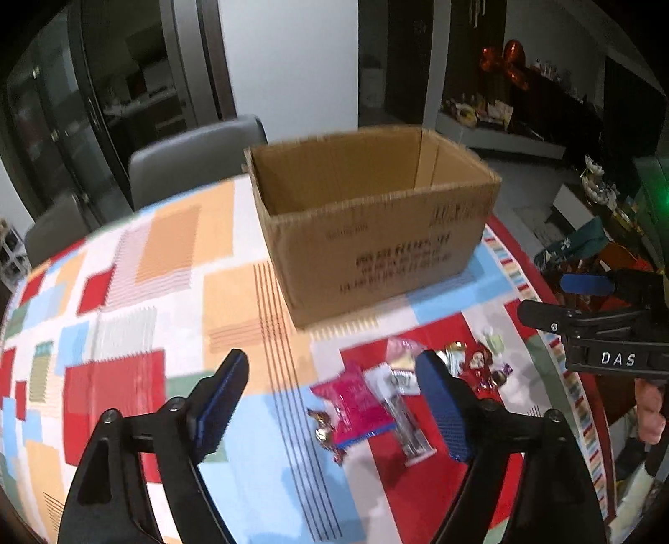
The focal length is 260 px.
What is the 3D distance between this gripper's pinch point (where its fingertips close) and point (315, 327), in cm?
16.1

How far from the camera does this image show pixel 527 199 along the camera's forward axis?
165.7 centimetres

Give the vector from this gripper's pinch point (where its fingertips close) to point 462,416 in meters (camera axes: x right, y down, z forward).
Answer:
(0.043, 0.008, -0.062)

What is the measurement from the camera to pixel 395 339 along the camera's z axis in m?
0.267

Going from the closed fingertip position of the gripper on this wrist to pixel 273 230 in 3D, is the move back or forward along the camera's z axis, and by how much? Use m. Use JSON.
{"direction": "forward", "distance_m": 0.037}

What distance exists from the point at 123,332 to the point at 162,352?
94 mm

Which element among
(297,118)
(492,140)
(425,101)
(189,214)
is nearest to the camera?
(189,214)

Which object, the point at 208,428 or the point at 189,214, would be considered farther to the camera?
the point at 189,214

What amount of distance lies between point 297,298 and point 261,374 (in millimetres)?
99

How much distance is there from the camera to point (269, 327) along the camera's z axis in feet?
0.956

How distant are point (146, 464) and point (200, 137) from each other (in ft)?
2.053

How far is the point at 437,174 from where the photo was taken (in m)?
0.303

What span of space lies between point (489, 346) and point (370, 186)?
0.860ft

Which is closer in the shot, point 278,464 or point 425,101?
point 278,464

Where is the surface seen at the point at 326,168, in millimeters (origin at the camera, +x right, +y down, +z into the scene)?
(-7, -142, 295)

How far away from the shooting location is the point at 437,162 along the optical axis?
0.957 ft

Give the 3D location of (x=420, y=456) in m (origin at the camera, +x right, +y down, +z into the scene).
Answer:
(0.082, 0.160, 0.191)

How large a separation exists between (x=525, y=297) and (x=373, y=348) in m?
0.246

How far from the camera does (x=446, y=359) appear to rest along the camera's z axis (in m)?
0.251

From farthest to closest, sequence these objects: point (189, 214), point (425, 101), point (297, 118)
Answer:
point (425, 101), point (297, 118), point (189, 214)

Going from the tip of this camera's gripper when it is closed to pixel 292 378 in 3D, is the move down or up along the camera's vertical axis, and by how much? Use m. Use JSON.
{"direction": "down", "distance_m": 0.064}

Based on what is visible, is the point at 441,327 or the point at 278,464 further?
the point at 441,327

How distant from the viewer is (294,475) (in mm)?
196

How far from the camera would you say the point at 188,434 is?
6.2 cm

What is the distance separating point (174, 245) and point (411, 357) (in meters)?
0.403

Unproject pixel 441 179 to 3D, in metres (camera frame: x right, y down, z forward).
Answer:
(0.145, -0.139, 0.298)

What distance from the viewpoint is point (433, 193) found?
0.609ft
